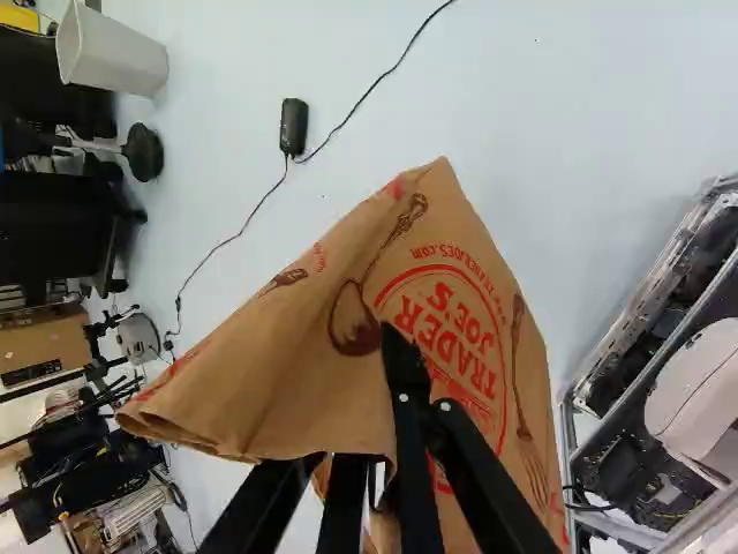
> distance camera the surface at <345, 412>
Looks like 12.5 centimeters.
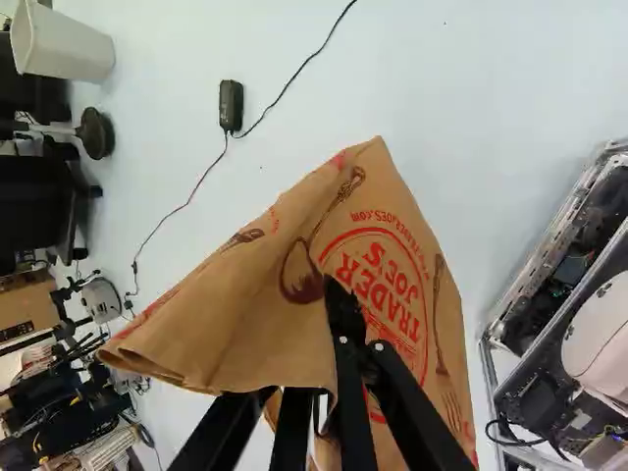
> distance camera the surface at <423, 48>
Looks like 62.9 centimeters.
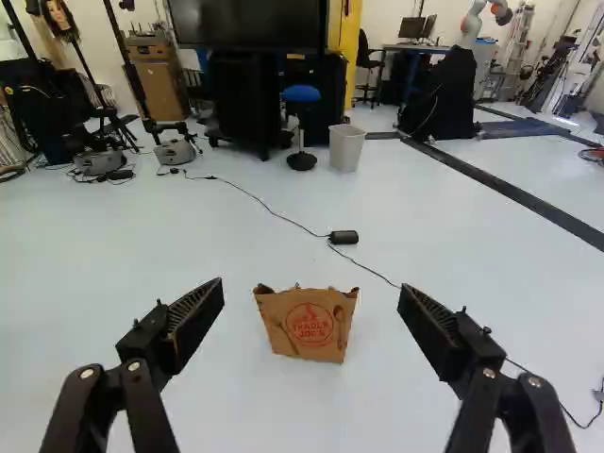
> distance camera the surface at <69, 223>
Looks like 156.1 centimeters.
